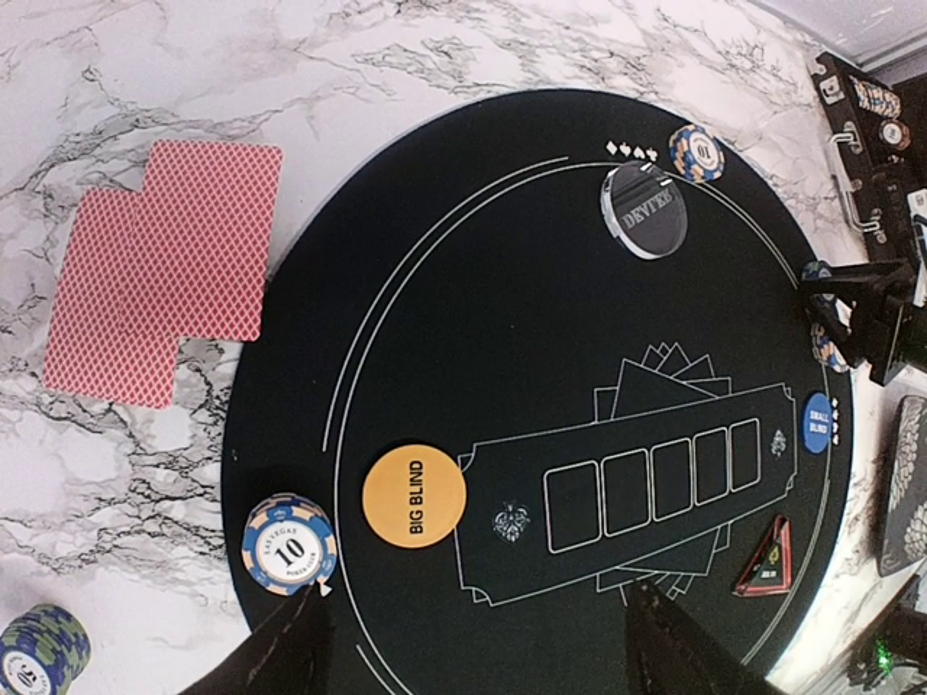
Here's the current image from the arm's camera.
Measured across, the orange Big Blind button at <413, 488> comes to 4.8 cm.
